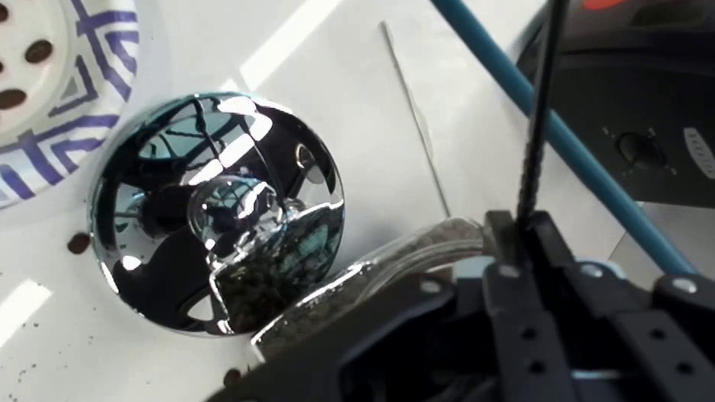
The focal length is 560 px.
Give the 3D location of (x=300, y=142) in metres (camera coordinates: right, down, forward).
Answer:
(-0.031, -0.032, 0.310)

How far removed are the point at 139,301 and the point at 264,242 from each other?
0.212ft

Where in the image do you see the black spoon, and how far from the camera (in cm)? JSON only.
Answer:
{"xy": [550, 59], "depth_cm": 13.3}

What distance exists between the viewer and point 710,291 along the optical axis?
0.366ft

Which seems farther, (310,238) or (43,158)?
(310,238)

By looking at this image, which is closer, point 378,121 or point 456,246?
point 456,246

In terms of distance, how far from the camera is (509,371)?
0.086m

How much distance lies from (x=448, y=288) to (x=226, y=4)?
0.758ft

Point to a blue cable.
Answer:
[477, 35]

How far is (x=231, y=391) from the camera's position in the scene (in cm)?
9.3

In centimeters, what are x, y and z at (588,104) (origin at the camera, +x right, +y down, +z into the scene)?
(14.9, -6.2, 34.7)

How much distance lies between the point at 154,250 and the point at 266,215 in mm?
56

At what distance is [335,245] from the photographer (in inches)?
12.76

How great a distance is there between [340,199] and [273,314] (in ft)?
0.242

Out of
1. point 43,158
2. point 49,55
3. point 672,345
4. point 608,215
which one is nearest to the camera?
point 672,345

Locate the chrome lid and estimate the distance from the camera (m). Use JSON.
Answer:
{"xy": [218, 213], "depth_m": 0.293}

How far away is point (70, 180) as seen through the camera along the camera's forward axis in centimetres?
27.6

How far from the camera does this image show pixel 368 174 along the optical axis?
0.345m

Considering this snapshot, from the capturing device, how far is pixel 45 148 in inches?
9.64

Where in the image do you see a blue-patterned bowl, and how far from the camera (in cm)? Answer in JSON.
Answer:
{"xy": [100, 20], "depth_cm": 24.9}

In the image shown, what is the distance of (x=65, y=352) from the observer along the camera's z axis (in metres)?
0.284
